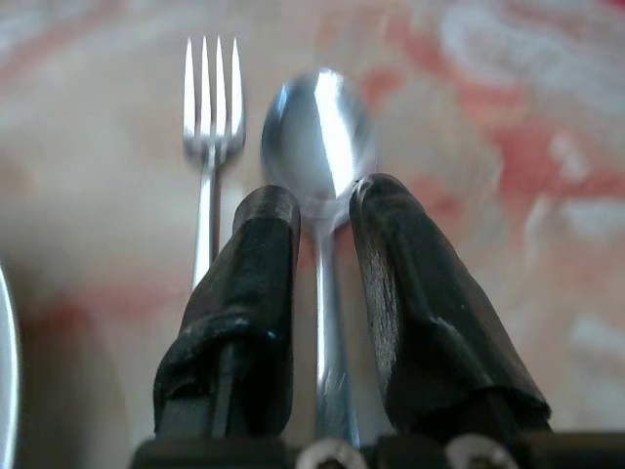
Where along the depth axis is the spot at pixel (604, 438), counting from the camera?
About 0.056 m.
If you measured straight from the spot at pixel (112, 58) to the spoon handle @ (329, 294) with a ruler, what would you get?
About 0.138 m.
what is distance between the spot at pixel (463, 283) and the spot at pixel (604, 438)
About 0.028 m.
How far does the camera sit from the spoon handle @ (329, 294)?
About 0.110 m.
What's the distance from my viewpoint to the spot at pixel (463, 283)?
About 0.066 m.
Let me know whether the spot at pixel (460, 189) is farther from the camera than 0.08 m. (yes/no)
Yes.
